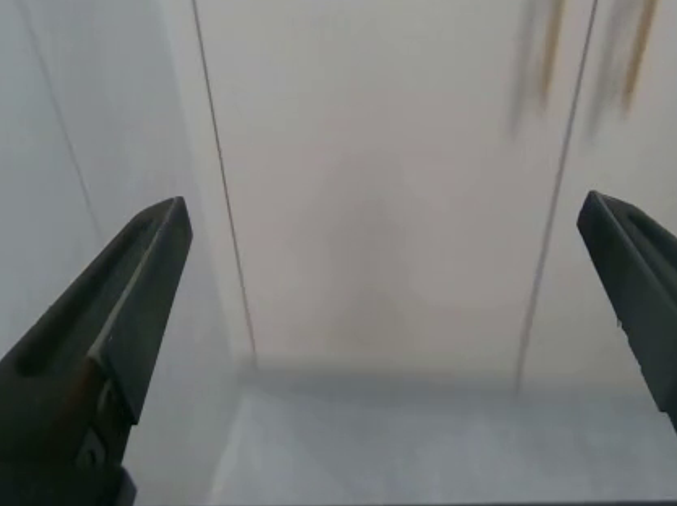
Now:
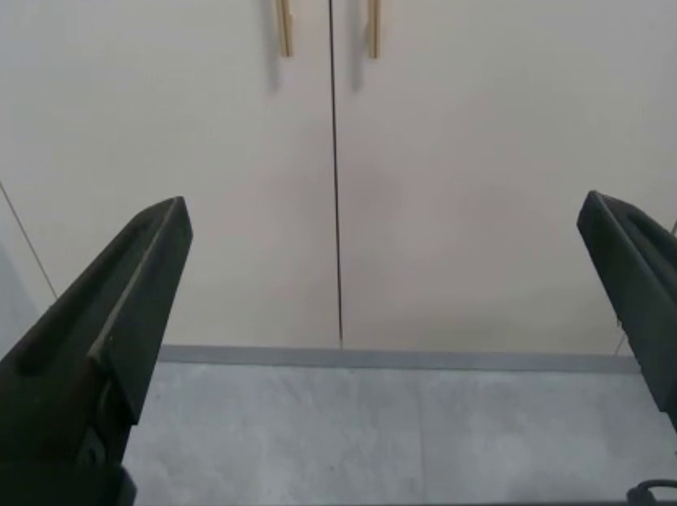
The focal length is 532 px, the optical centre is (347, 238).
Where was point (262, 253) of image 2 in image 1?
[456, 281]
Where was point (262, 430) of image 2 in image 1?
[427, 457]
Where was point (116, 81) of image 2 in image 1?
[363, 116]
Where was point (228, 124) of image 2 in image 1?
[457, 157]
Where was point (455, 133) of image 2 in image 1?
[672, 173]
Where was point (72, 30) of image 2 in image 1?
[336, 69]
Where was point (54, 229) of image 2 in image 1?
[263, 251]
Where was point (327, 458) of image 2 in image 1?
[496, 487]
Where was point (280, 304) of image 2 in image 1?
[460, 331]
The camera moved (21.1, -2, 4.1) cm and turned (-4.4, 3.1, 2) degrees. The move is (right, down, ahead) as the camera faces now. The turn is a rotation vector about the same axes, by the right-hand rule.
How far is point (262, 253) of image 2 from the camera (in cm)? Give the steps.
Match in image 1: (456, 281)
Lens distortion: small
Corrected for the turn = (456, 281) rotated by (4.4, -3.1, -2) degrees = (427, 237)
Shift in x = 427 - 262 = 165 px
Pixels from centre = 427 - 347 = 80 px
Depth = (focal length × move right - pixels from centre × move ahead) / shift = (532 × 21.1 - 80 × 4.1) / 165 = (11225.2 - 328) / 165 = 10897.2 / 165 = 66.0 cm
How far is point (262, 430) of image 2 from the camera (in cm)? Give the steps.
Match in image 1: (427, 457)
Lens distortion: small
Corrected for the turn = (427, 457) rotated by (4.4, -3.1, -2) degrees = (403, 407)
Shift in x = 403 - 262 = 141 px
Pixels from centre = 403 - 347 = 56 px
Depth = (focal length × move right - pixels from centre × move ahead) / shift = (532 × 21.1 - 56 × 4.1) / 141 = (11225.2 - 229.6) / 141 = 10995.6 / 141 = 78.0 cm
